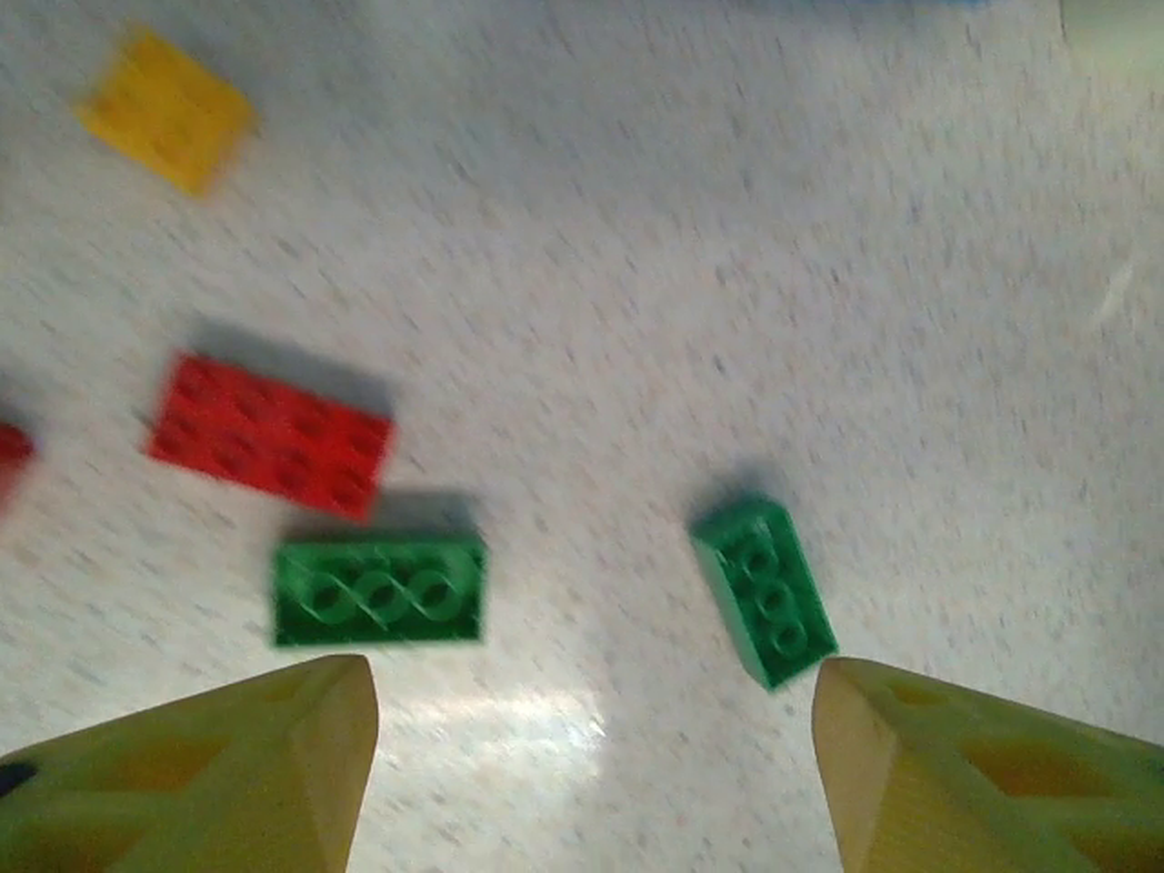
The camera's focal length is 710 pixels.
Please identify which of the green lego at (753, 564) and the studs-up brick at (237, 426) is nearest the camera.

The studs-up brick.

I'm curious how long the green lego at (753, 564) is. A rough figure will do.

67 mm.

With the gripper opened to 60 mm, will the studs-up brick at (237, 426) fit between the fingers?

Yes.

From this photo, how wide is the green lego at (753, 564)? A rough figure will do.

35 mm.

